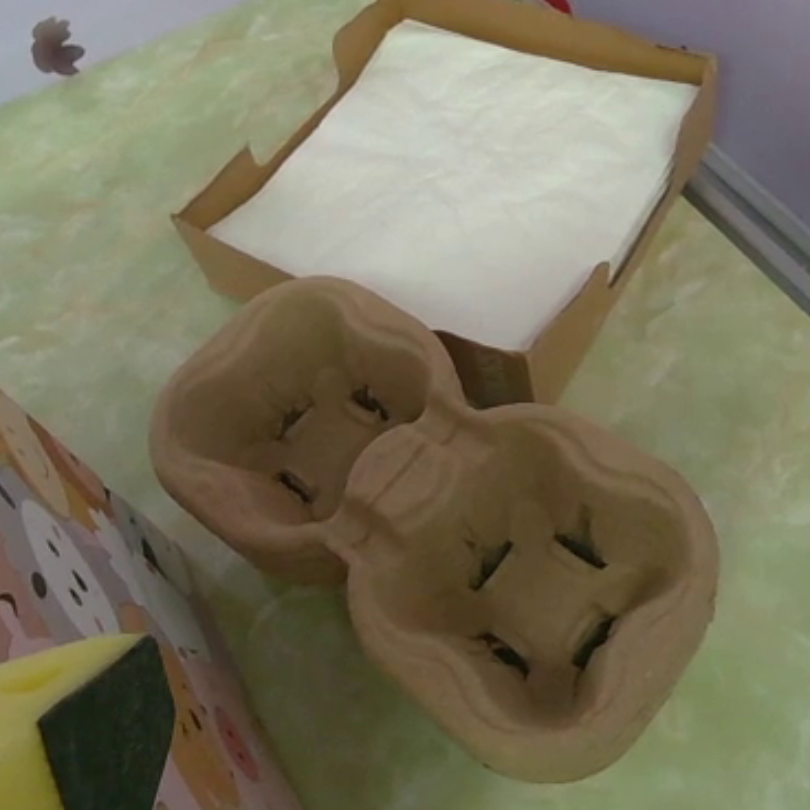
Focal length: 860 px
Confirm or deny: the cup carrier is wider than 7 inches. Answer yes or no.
No.
